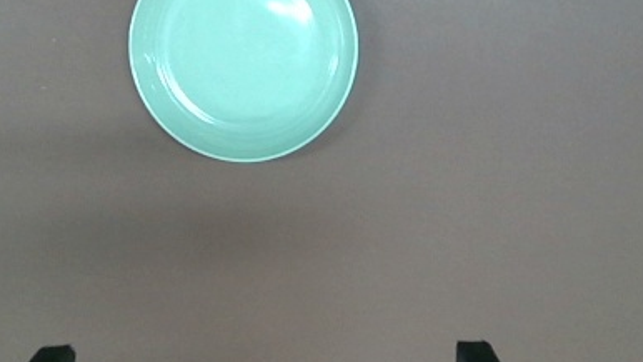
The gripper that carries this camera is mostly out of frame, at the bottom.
> how far do I still have to push forward to be even with the mint plate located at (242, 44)
Round it.
around 42 centimetres
> you need to point at the mint plate - up or down in your camera picture?
up
> Which way must you shift to be aligned with the mint plate: left or right?
left
